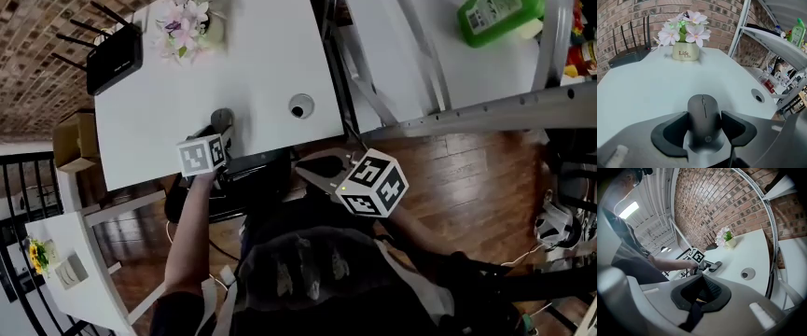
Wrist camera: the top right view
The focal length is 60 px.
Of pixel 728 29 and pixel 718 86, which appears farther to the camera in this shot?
pixel 728 29

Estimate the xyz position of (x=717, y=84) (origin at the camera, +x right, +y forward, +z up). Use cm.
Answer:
(4.9, 18.9, -0.1)

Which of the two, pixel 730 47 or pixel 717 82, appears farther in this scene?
pixel 730 47

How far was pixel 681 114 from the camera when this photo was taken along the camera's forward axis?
0.098 m

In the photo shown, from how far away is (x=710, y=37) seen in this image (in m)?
0.441

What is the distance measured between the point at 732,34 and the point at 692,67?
1.816 ft

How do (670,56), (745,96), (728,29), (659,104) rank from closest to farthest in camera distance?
1. (659,104)
2. (745,96)
3. (670,56)
4. (728,29)

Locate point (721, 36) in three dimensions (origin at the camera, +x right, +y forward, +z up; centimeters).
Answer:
(17.6, 45.2, 42.6)

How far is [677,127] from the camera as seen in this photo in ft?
0.253

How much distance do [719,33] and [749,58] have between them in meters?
0.615

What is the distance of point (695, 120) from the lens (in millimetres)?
103

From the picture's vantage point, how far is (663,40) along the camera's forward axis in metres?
0.150

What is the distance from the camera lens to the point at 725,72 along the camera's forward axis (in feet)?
0.802

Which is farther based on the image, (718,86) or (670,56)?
(670,56)

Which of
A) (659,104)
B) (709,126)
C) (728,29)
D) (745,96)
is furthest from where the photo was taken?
(728,29)

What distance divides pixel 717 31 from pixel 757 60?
897 millimetres

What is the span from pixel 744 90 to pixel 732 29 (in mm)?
580

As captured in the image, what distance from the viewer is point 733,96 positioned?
164 mm

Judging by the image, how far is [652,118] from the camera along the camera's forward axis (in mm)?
96

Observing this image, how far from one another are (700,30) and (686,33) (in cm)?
5.3

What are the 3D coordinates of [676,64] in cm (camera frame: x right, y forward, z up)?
(-10.4, 23.4, 7.9)

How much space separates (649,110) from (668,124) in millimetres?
82

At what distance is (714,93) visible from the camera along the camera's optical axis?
0.163 metres
